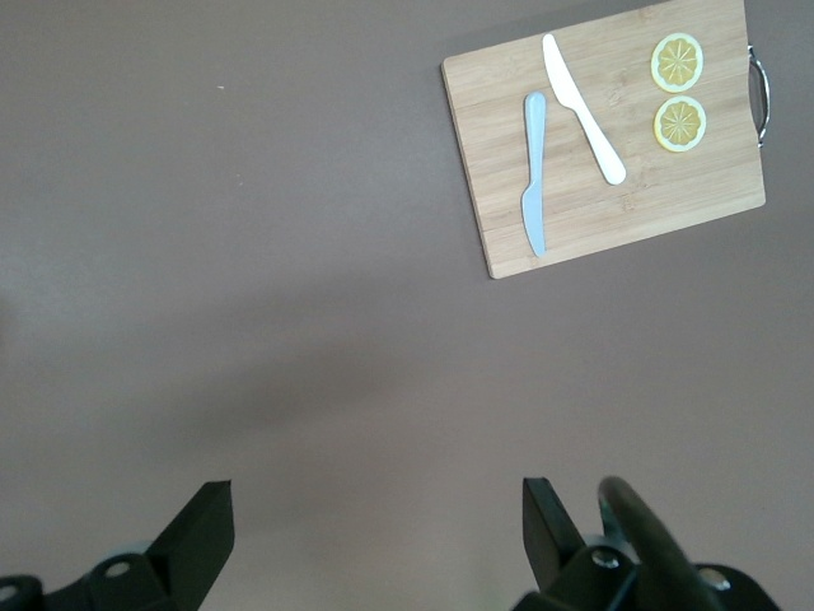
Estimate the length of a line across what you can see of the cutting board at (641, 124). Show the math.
Physical span ≈ 32.8 cm
Endpoints: (466, 169), (748, 97)
Span in pixels = √((748 − 466)² + (169 − 97)²) = 291 px
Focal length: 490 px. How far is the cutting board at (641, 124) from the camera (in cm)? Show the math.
Distance = focal length × physical span ÷ span in pixels = 490 × 32.8 ÷ 291 = 55.2 cm
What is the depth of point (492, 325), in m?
0.575
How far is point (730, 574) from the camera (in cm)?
9.7
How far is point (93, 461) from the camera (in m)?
0.566
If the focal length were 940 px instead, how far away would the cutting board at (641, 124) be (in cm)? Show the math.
Distance = focal length × physical span ÷ span in pixels = 940 × 32.8 ÷ 291 = 106.0 cm
